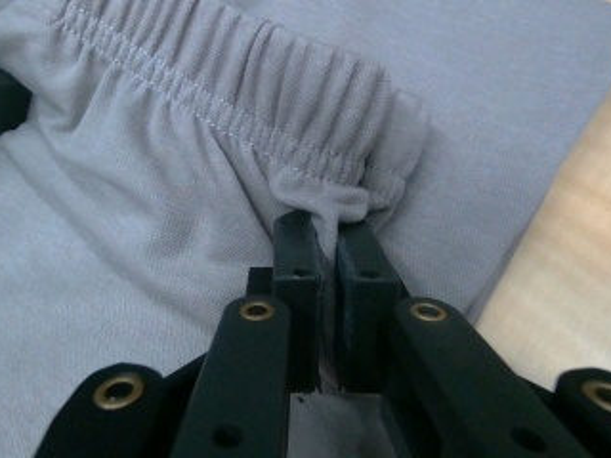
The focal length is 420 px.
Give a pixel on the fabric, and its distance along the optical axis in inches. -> x=329, y=224, 3.7 inches
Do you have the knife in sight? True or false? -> False.
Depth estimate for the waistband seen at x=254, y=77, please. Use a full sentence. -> The distance from the camera to the waistband seen at x=254, y=77 is 3.8 inches.
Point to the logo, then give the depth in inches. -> The camera can't see the logo from here.
